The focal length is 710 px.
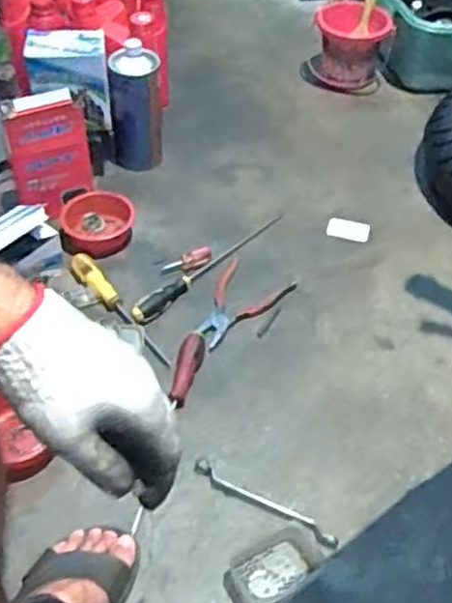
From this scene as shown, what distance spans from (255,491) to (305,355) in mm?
238

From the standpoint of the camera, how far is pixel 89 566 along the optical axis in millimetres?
767

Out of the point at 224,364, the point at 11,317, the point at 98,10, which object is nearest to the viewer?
the point at 11,317

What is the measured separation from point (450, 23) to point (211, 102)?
1.694 feet

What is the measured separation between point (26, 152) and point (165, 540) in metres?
0.646

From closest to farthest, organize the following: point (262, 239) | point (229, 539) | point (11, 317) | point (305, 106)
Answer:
1. point (11, 317)
2. point (229, 539)
3. point (262, 239)
4. point (305, 106)

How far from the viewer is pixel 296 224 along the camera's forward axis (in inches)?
49.23

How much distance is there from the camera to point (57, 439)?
1.289 ft

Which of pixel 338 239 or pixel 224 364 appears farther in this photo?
pixel 338 239

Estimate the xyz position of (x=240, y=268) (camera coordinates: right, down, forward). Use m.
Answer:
(0.025, -0.054, 1.162)

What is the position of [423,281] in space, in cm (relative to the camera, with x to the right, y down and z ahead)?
(32.1, -3.2, 114.9)

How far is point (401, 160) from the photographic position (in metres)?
1.348

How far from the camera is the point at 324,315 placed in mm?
1094

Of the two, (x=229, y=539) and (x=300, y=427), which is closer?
(x=229, y=539)

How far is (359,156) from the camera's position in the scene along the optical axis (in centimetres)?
138.1

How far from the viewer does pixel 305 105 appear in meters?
1.516

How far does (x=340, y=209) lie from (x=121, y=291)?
0.438m

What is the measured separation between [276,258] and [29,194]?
1.412 feet

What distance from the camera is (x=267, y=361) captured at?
3.395 ft

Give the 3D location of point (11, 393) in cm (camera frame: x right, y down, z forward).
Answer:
(-11.8, 5.1, 38.7)

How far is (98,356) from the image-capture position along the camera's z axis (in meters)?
0.412

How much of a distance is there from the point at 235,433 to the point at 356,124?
0.806 metres
